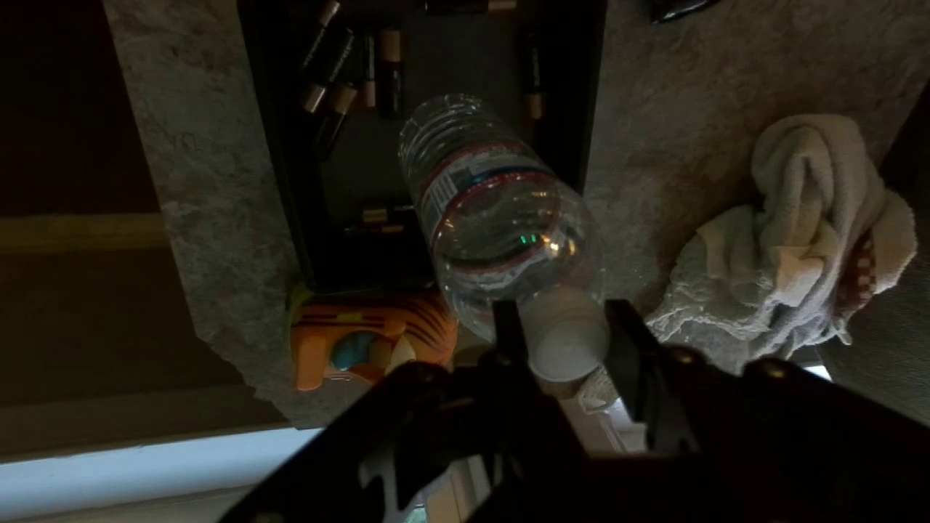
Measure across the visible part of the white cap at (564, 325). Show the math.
Physical size ≈ 2.9 cm
Edge pixels: (558, 287), (574, 379)
Size in pixels = √((574 − 558)² + (379 − 287)²) = 93 px
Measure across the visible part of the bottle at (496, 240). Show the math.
Physical size ≈ 6.1 cm
Edge pixels: (433, 261), (588, 212)
Size in pixels = √((588 − 433)² + (261 − 212)²) = 163 px
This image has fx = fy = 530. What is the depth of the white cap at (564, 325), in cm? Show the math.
Distance from the camera = focal length × physical size / size in pixels = 530 × 2.9 / 93 = 16.5 cm
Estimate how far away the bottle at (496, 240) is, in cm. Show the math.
Distance from the camera = focal length × physical size / size in pixels = 530 × 6.1 / 163 = 19.8 cm
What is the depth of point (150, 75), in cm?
27.9
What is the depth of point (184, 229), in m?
0.332
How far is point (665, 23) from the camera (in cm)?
32.2
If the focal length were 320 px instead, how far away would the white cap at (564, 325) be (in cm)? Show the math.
Distance from the camera = focal length × physical size / size in pixels = 320 × 2.9 / 93 = 10.0 cm
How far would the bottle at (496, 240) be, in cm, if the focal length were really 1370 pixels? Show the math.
Distance from the camera = focal length × physical size / size in pixels = 1370 × 6.1 / 163 = 51.3 cm
